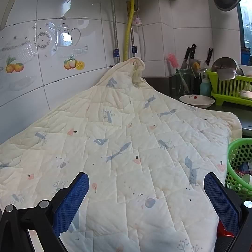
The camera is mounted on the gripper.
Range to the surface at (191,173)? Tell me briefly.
Roughly 27.8 cm from the viewpoint.
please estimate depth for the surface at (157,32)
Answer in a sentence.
It's about 71.1 cm away.
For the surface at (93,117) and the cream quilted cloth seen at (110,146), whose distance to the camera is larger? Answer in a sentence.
The surface at (93,117) is the farther one.
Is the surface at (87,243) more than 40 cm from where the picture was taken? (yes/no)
no
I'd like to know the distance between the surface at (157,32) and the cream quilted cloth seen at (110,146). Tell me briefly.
Around 71.4 cm, point to point.
